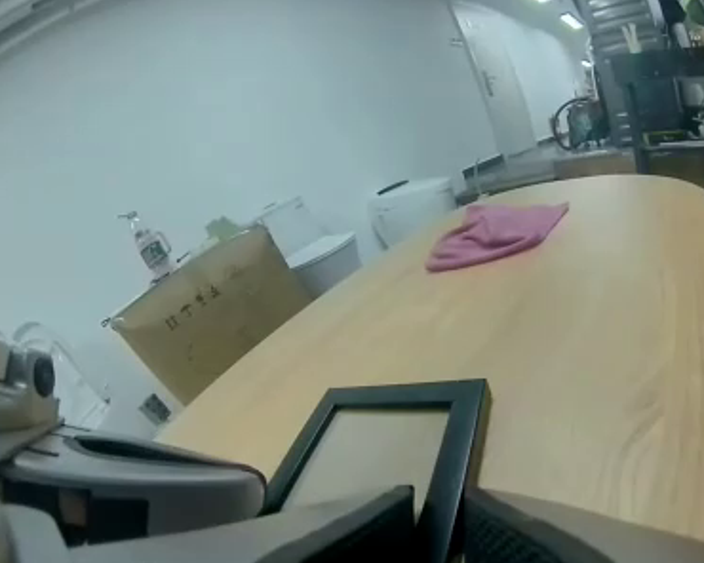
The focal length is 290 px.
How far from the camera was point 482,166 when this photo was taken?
9.339 feet

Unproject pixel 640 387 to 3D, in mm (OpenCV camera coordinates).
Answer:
(129, 42, 81)

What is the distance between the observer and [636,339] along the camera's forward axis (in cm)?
10.4

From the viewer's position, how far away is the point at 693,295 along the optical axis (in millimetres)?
100

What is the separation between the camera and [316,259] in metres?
1.30

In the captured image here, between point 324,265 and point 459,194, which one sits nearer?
point 324,265

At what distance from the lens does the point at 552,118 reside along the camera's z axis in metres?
3.73

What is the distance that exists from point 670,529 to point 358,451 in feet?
0.44

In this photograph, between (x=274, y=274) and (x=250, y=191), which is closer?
(x=274, y=274)

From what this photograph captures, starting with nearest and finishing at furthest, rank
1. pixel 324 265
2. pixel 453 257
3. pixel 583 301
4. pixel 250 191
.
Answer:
pixel 583 301 < pixel 453 257 < pixel 324 265 < pixel 250 191

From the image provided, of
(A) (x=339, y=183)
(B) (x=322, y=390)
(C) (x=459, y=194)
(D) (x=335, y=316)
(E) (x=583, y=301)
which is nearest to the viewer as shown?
(E) (x=583, y=301)

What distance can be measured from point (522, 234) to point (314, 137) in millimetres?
1903

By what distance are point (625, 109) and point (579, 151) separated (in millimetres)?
572

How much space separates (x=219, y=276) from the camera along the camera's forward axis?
0.91 m

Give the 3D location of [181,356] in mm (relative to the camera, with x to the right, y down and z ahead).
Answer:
(-521, 200, 836)

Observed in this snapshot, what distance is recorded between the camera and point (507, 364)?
0.14 meters

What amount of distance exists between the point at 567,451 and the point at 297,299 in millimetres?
971

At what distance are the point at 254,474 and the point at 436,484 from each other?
8.1 cm

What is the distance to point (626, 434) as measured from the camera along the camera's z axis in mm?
69

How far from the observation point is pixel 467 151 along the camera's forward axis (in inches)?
106.74

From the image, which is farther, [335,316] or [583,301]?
[335,316]

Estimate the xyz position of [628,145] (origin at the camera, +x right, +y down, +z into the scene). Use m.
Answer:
(1.841, -1.129, 1.433)

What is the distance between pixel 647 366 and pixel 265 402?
29.1 cm
